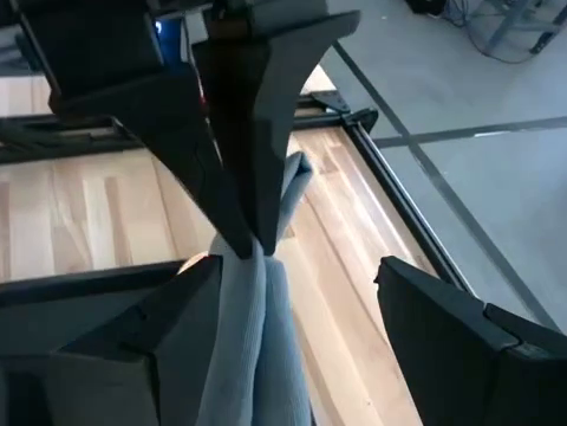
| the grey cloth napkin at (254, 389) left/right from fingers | 1.6 cm to the left. |
